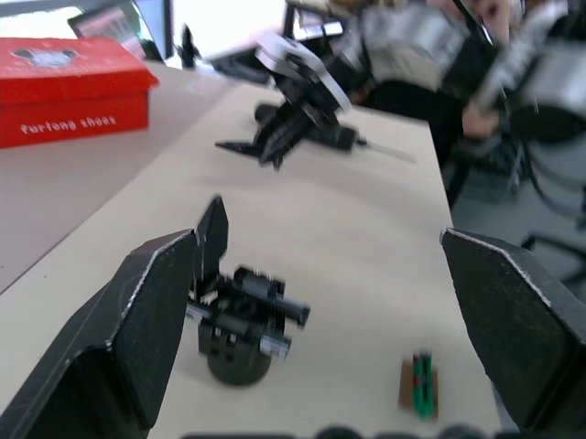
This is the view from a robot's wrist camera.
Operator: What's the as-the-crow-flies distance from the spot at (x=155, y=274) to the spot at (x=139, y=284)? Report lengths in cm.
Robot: About 0.5 centimeters, straight-line.
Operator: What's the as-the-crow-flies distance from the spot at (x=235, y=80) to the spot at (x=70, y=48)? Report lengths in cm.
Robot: About 33.2 centimeters, straight-line.
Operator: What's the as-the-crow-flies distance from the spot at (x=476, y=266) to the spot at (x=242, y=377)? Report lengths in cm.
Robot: About 20.0 centimeters, straight-line.
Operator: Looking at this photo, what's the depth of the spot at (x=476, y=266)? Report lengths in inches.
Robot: Close to 3.3 inches.
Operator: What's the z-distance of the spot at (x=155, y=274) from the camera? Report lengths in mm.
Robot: Maybe 72 millimeters.
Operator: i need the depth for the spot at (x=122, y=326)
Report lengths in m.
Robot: 0.060 meters.
